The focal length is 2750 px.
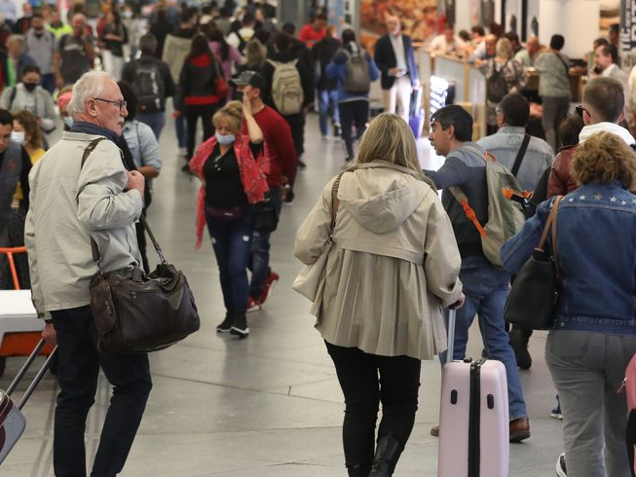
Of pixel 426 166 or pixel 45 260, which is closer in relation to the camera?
pixel 45 260

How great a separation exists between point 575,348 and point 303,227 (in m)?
1.33

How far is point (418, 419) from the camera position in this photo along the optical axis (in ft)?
48.6

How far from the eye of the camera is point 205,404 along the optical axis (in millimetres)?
15657

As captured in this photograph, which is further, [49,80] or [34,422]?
[49,80]

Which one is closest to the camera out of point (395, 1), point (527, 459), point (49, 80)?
point (527, 459)

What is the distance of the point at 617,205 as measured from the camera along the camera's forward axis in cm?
974

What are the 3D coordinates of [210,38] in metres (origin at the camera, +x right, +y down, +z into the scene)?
(-1.55, -2.89, 39.68)

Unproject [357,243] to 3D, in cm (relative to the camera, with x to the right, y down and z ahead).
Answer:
(15, 2, 1039)

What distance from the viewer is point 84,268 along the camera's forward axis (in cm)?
1034

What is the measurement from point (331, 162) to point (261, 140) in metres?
18.3

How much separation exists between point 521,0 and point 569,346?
4006 centimetres

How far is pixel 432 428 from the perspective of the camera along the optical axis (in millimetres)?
14213

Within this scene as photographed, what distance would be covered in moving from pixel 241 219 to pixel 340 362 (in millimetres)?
8201

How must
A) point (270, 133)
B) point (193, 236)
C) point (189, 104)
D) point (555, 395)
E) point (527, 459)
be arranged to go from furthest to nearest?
1. point (189, 104)
2. point (193, 236)
3. point (270, 133)
4. point (555, 395)
5. point (527, 459)

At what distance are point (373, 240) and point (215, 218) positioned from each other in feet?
27.8

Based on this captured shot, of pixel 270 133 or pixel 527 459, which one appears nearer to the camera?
pixel 527 459

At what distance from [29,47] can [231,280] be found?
24139 millimetres

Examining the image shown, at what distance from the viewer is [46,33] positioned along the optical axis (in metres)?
43.0

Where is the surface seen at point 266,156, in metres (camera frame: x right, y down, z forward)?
(-0.37, -0.59, 19.80)

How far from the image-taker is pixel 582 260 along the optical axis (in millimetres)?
9806

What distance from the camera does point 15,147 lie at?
17.7 m

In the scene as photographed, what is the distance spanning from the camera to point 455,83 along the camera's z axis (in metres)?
42.1
